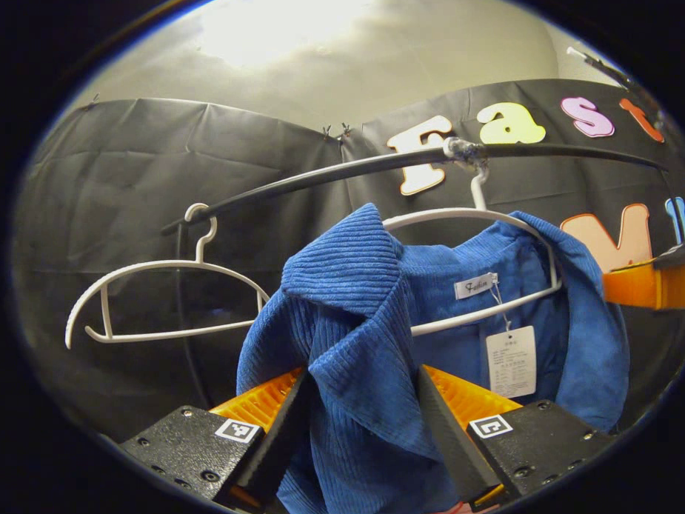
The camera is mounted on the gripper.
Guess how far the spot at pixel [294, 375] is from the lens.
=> From where the picture was taken, the spot at pixel [294, 375] is about 11.8 centimetres away.
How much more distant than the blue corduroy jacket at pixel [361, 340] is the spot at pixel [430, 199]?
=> Along the optical axis, the spot at pixel [430, 199] is offset behind the blue corduroy jacket at pixel [361, 340] by 61.2 centimetres.
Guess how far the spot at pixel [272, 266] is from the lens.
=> The spot at pixel [272, 266] appears at a camera distance of 71.8 centimetres.
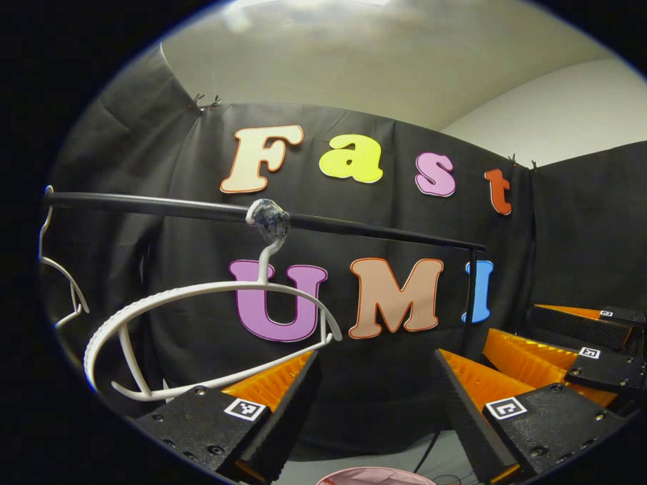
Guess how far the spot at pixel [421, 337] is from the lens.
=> From where the picture was taken, the spot at pixel [421, 337] is about 62.8 centimetres away.
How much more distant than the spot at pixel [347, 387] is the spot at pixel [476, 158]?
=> Along the optical axis, the spot at pixel [476, 158] is offset behind the spot at pixel [347, 387] by 16.8 centimetres.
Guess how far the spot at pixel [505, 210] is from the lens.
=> The spot at pixel [505, 210] appears at a camera distance of 68.6 centimetres.
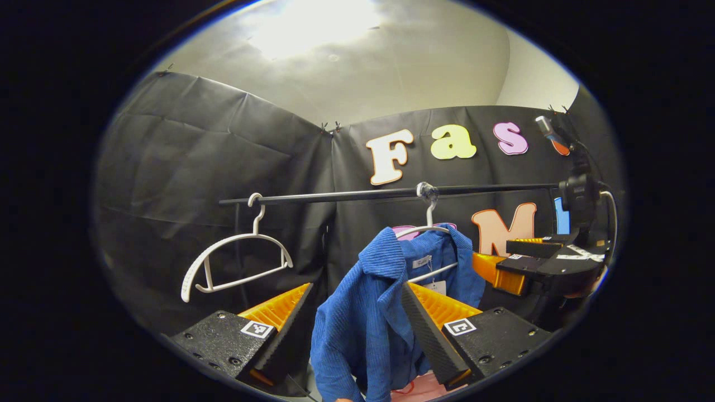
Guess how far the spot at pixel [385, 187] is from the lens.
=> From where the picture was taken, the spot at pixel [385, 187] is about 88.2 centimetres away.
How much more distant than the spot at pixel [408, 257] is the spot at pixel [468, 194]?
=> Along the optical axis, the spot at pixel [468, 194] is offset behind the spot at pixel [408, 257] by 40.1 centimetres.
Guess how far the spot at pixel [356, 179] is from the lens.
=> The spot at pixel [356, 179] appears at a camera distance of 96.6 centimetres.
